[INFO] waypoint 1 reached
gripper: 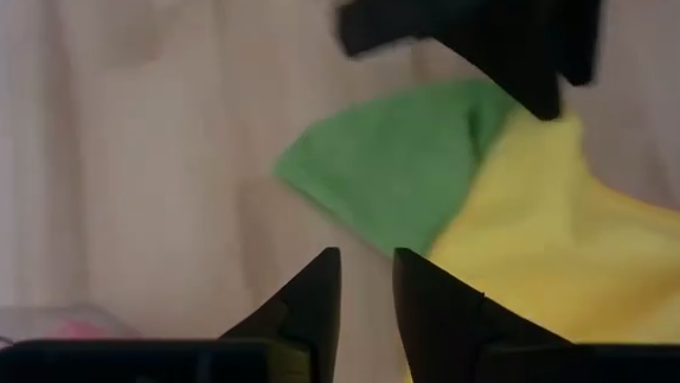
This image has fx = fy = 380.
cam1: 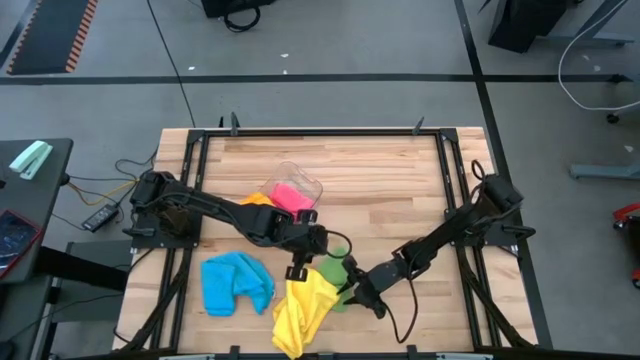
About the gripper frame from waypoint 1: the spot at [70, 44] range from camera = 29.6 cm
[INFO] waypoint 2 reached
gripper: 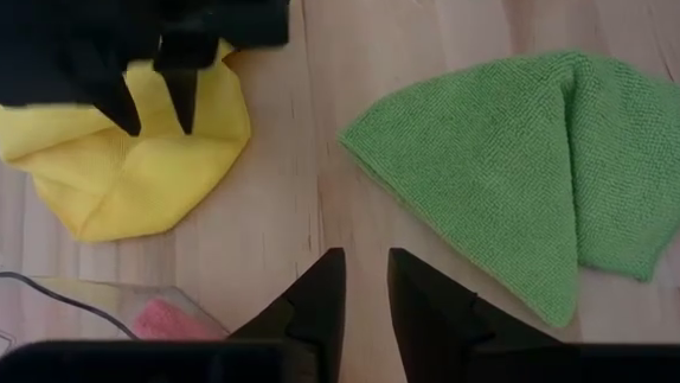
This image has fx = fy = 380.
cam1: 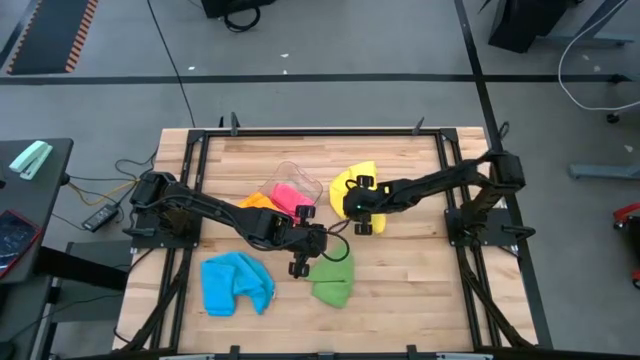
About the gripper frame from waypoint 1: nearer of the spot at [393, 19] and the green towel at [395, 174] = the spot at [393, 19]
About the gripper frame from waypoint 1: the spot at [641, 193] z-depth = 25.0 cm
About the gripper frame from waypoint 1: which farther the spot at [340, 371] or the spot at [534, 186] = the spot at [340, 371]
